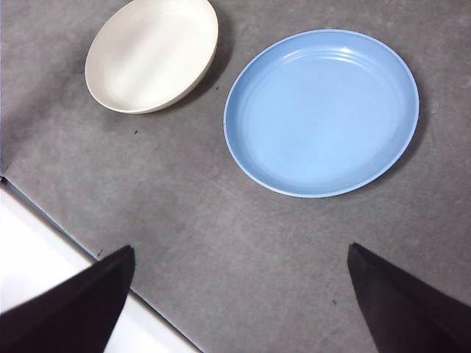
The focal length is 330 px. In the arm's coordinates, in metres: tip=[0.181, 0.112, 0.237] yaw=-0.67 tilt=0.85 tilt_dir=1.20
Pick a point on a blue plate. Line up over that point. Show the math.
Blue plate: pixel (321, 113)
Where the gripper would land: (314, 300)
Gap right in the image ≈ 0.024 m
Gap up in the image ≈ 0.193 m
Image right, in the arm's axes = (cos(yaw), sin(yaw)) = (cos(-0.67), sin(-0.67)) = (0.784, -0.621)
Image up, in the arm's axes = (-sin(yaw), cos(yaw)) = (0.621, 0.784)
Move = gap right × image right + gap up × image up = 0.024 × (0.784, -0.621) + 0.193 × (0.621, 0.784) = (0.139, 0.136) m
New position = tip + move = (0.181, 0.112) + (0.139, 0.136) = (0.320, 0.248) m
Distance to move = √(0.139² + 0.136²) = 0.194 m
Lined up before the move (within 0.02 m)? 0.194 ≥ 0.02, so no
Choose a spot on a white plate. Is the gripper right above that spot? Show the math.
White plate: pixel (152, 51)
Where the gripper would land: (314, 300)
Gap right in the image ≈ -0.197 m
Gap up in the image ≈ 0.332 m
Image right, in the arm's axes = (cos(yaw), sin(yaw)) = (cos(-0.67), sin(-0.67)) = (0.784, -0.621)
Image up, in the arm's axes = (-sin(yaw), cos(yaw)) = (0.621, 0.784)
Move = gap right × image right + gap up × image up = -0.197 × (0.784, -0.621) + 0.332 × (0.621, 0.784) = (0.052, 0.383) m
New position = tip + move = (0.181, 0.112) + (0.052, 0.383) = (0.233, 0.495) m
Distance to move = √(0.052² + 0.383²) = 0.387 m
Lined up (within 0.02 m)? 0.387 ≥ 0.02, so no
